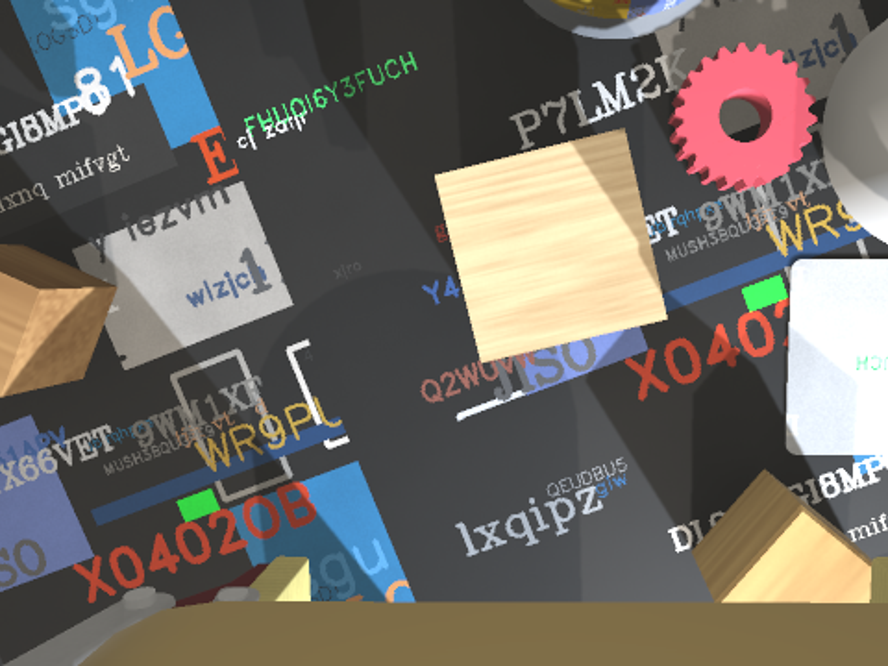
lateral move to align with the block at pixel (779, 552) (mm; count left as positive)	-47
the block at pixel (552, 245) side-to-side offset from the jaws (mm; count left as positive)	7
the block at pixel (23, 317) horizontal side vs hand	left
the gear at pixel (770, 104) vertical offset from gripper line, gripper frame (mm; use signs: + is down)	-101
